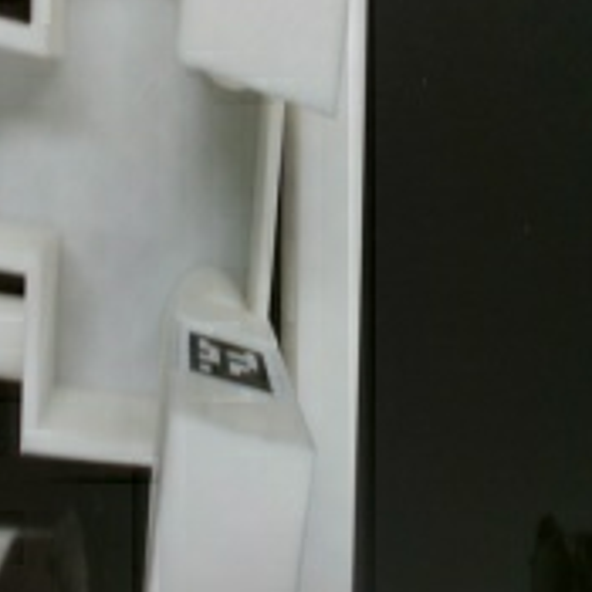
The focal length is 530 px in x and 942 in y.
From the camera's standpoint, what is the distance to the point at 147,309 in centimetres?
18.4

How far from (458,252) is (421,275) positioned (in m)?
0.015

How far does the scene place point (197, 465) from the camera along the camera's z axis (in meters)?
0.104

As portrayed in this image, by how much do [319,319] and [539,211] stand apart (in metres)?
0.100

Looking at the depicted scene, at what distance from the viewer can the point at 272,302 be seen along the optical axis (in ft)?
0.612

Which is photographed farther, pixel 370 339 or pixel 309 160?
pixel 370 339

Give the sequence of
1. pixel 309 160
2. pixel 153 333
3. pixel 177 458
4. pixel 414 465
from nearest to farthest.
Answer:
pixel 177 458 < pixel 309 160 < pixel 153 333 < pixel 414 465

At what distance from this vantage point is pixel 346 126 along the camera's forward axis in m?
0.161

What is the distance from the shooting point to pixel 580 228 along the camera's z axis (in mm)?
217

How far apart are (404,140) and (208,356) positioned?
10.0 cm

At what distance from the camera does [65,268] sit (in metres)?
0.176

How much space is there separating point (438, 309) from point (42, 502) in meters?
0.151

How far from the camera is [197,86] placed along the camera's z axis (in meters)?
0.178

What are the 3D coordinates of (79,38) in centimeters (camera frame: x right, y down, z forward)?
(-6.9, -4.6, 16.8)

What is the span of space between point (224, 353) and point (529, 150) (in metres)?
0.135

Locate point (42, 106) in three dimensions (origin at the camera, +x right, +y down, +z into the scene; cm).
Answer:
(-8.1, -3.4, 16.8)

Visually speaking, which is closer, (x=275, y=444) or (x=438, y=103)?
(x=275, y=444)

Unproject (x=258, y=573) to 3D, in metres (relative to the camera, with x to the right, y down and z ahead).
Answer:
(-0.008, 0.032, 0.109)

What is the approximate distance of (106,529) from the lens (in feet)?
0.631

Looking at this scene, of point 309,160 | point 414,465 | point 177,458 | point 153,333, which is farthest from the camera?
point 414,465

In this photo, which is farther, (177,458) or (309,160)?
(309,160)

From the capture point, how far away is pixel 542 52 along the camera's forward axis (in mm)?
204

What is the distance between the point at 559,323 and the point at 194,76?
0.154 m
